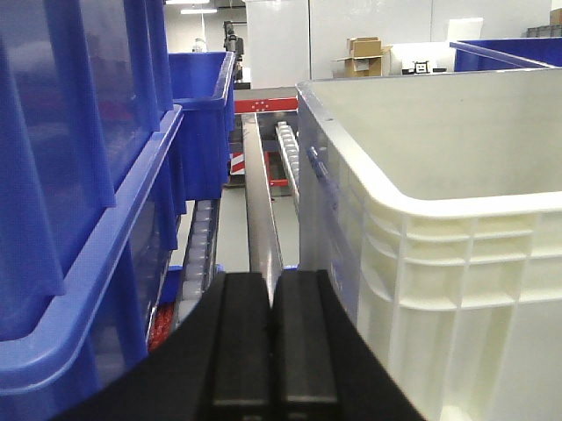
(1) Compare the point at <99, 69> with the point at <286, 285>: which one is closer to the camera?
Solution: point at <286, 285>
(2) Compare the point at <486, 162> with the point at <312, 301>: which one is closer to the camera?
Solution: point at <312, 301>
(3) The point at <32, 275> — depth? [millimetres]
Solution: 193
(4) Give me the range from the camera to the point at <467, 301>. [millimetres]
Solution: 201
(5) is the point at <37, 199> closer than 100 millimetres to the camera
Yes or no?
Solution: No
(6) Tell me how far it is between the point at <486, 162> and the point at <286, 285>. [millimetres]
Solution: 459
